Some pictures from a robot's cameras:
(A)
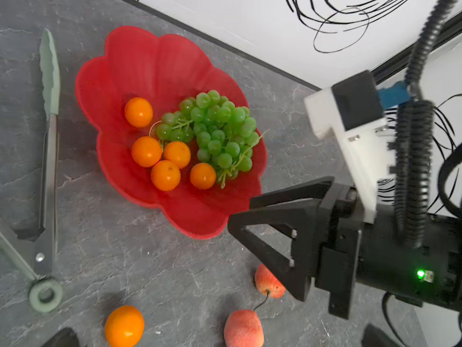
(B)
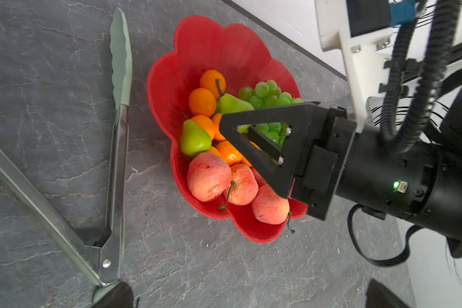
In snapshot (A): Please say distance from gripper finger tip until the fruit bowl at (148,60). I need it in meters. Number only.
0.351
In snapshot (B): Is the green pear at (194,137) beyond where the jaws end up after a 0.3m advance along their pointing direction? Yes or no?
no
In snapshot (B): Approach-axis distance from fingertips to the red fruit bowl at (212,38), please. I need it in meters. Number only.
0.266
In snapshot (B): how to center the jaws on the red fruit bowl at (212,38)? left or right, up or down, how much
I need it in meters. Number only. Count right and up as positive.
-0.042, 0.064
